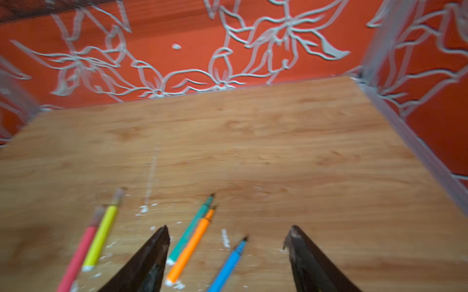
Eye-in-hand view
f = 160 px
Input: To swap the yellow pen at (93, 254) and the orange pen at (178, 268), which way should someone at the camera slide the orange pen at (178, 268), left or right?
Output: left
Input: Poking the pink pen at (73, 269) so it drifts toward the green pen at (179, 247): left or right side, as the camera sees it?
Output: left
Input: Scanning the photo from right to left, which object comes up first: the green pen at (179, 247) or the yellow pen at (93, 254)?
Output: the green pen
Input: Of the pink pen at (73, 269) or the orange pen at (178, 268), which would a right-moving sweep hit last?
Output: the orange pen
